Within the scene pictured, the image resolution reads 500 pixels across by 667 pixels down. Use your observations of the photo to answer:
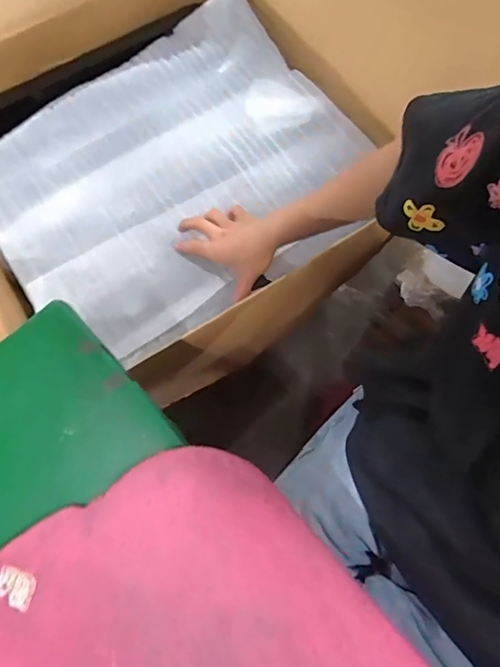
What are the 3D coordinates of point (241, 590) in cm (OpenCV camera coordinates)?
(-0.5, 13.7, 25.8)

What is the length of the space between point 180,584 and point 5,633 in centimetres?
9.0

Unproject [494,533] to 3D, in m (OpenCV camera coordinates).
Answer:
(0.174, 0.142, 0.343)

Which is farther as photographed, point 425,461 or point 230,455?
point 425,461

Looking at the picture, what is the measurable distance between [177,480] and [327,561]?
3.67 inches

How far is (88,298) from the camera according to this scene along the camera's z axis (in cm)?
62.0

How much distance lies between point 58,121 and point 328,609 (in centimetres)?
71.9

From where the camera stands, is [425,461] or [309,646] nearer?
[309,646]

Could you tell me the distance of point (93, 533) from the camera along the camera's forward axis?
26.1 cm

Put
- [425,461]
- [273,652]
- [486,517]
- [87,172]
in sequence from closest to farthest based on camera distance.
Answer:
[273,652]
[486,517]
[425,461]
[87,172]

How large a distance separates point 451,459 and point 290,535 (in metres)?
0.183

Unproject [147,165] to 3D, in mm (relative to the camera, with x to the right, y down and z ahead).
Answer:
(-151, -250, 672)

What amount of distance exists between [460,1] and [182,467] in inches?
28.49

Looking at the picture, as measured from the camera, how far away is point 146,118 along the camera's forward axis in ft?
2.281

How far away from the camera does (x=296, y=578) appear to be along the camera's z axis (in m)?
0.260

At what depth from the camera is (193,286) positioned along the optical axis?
623mm

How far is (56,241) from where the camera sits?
0.641 meters

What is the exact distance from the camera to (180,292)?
623 millimetres

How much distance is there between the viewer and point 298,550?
10.35 inches

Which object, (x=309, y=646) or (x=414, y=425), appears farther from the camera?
(x=414, y=425)

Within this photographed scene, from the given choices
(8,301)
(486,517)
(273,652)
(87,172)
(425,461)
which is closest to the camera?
(273,652)

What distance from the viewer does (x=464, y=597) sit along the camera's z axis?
40.0 centimetres

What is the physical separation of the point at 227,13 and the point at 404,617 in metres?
0.838
